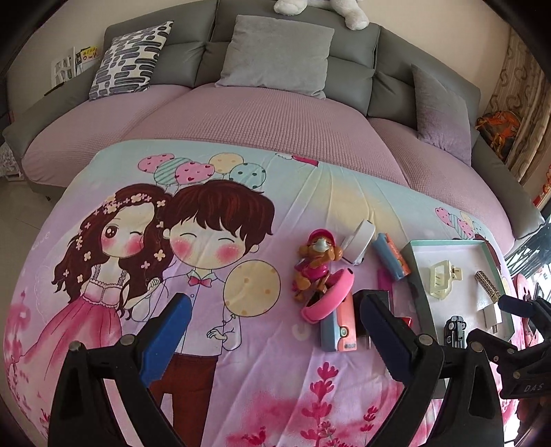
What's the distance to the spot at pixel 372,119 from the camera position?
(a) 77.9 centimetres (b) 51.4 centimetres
(a)
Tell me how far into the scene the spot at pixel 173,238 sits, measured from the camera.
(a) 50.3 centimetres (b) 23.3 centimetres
(b)
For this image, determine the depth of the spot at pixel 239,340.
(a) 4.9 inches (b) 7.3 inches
(b)
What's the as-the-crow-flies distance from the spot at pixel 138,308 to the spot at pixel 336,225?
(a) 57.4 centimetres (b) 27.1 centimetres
(b)
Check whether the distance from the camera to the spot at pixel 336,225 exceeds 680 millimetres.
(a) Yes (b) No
(b)
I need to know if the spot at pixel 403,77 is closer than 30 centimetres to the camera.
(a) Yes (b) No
(b)
